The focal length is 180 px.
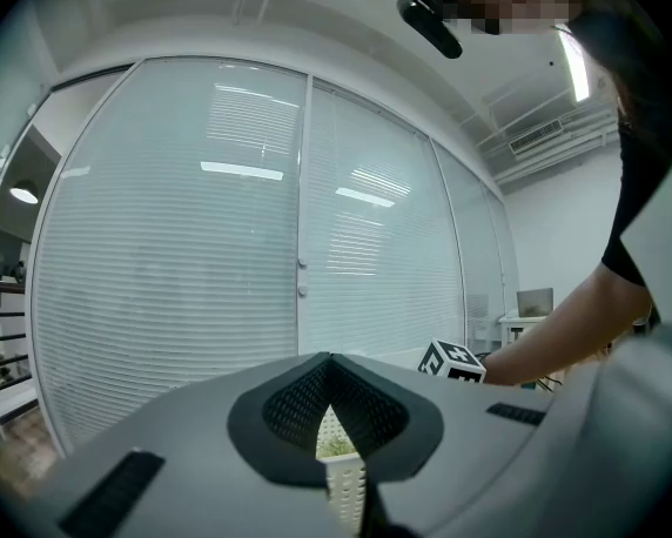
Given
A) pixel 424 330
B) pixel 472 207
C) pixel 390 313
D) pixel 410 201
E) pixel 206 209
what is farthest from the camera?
pixel 472 207

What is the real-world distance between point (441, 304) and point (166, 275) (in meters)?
1.241

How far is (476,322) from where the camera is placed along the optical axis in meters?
1.116

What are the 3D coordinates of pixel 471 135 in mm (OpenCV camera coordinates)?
(2213, -2163, 2071)

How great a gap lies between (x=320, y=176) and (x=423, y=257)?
66.3 cm

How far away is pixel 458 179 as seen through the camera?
133.5 cm

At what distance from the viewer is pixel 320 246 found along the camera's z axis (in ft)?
2.119

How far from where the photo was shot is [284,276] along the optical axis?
0.575m

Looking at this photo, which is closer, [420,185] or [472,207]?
[420,185]

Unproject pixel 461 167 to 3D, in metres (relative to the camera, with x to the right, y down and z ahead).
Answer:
(1.267, -1.027, 1.444)

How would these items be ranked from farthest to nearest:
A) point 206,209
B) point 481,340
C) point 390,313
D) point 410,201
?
point 481,340 → point 410,201 → point 390,313 → point 206,209

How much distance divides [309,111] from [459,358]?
1095 millimetres

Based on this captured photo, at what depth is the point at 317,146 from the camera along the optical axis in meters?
0.709

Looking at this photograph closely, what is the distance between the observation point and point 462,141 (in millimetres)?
1707

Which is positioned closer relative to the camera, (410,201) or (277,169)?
(277,169)

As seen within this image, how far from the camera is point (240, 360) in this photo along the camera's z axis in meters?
0.469

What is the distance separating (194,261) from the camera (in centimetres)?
44.9

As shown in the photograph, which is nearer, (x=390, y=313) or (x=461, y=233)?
(x=390, y=313)

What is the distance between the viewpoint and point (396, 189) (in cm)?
89.2

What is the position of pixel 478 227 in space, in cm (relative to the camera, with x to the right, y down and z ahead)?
(131.9, -38.7, 137.2)

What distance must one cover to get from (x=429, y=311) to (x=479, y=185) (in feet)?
6.151

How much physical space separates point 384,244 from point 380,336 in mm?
403

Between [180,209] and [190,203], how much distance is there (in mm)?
39
